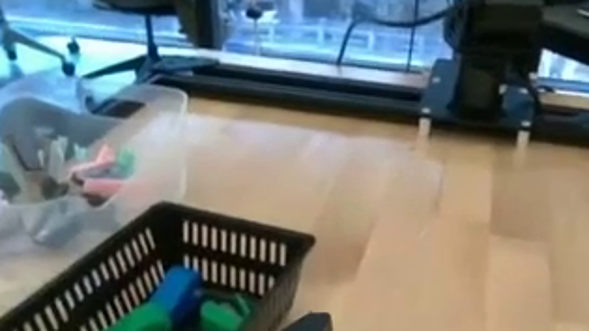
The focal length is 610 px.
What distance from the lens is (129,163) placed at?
54.0 cm

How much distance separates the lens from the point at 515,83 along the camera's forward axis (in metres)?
0.696

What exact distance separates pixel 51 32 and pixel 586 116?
11.501 ft

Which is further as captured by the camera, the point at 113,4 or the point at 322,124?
the point at 113,4

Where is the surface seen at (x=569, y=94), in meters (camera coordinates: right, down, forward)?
(0.338, -0.090, 0.714)

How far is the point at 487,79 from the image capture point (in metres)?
0.632

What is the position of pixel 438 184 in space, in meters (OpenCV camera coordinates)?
(0.134, 0.017, 0.554)

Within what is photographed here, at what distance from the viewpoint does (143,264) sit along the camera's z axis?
0.399m

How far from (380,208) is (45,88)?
34.9 cm

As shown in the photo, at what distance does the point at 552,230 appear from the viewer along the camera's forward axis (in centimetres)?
48.0

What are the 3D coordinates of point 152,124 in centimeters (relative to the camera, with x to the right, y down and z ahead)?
(-11.8, -3.3, 55.8)

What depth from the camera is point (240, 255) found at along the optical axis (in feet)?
1.317

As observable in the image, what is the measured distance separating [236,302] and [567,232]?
28.0 centimetres

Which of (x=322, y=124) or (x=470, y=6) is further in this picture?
(x=322, y=124)

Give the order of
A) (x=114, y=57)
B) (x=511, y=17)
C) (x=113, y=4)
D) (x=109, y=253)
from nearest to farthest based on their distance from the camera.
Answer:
(x=109, y=253), (x=511, y=17), (x=113, y=4), (x=114, y=57)

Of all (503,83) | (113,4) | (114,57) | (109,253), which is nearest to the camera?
(109,253)

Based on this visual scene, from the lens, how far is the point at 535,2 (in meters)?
0.567

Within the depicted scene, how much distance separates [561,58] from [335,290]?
0.656 m

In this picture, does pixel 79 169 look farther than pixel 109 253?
Yes

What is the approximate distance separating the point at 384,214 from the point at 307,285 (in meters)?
0.117

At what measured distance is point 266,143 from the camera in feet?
2.081

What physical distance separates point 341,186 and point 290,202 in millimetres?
53

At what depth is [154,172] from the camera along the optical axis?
0.541m
